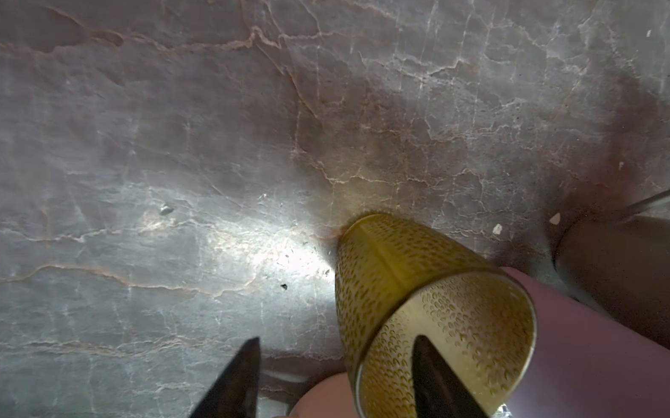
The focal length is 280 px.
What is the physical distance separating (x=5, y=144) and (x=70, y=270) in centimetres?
5.9

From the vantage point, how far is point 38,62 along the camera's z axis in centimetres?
11.3

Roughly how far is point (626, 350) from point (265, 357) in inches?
7.17

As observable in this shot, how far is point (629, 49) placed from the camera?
0.568ft

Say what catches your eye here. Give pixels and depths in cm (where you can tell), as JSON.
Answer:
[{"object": "lilac tumbler", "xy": [616, 355], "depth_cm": 12.6}, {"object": "white mug", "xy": [320, 413], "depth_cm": 18.2}, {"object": "amber glass", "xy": [396, 272]}]

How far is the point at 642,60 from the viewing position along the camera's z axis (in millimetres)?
178

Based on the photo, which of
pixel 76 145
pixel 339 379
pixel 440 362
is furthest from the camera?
pixel 339 379

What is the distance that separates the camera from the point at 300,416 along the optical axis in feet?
0.61

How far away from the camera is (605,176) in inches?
7.97

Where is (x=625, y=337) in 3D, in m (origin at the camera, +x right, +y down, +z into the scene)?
(0.134, 0.055, 0.134)

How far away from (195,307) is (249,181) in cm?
7.5

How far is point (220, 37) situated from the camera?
0.407 feet

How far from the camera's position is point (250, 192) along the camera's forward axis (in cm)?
15.0

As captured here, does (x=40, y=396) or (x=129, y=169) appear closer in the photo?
(x=129, y=169)

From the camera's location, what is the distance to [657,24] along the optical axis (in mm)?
172

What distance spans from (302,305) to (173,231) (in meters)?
0.08

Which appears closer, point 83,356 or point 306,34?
point 306,34

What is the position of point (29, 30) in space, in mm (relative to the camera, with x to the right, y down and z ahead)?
(-121, -66, 110)
